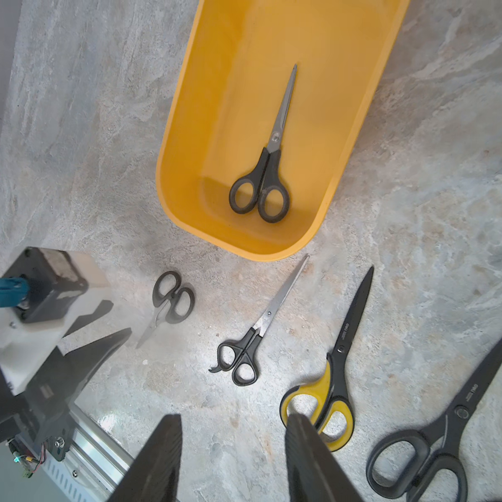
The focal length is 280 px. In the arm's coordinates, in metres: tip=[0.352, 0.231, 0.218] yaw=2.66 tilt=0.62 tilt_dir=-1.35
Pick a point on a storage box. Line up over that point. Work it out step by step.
Storage box: pixel (322, 108)
Where the gripper would land: (320, 320)
Gap right in the image ≈ 0.002 m
Gap up in the image ≈ 0.193 m
Image right, in the arm's axes = (cos(yaw), sin(yaw)) = (cos(2.66), sin(2.66)) = (-0.886, 0.463)
Image up, in the arm's axes = (-sin(yaw), cos(yaw)) = (-0.463, -0.886)
Move = gap right × image right + gap up × image up = 0.002 × (-0.886, 0.463) + 0.193 × (-0.463, -0.886) = (-0.091, -0.170) m
New position = tip + move = (0.352, 0.231) + (-0.091, -0.170) = (0.261, 0.061) m
Length of the move = √((-0.091)² + (-0.170)²) = 0.193 m
Lined up to begin with (within 0.02 m)? 0.193 ≥ 0.02, so no
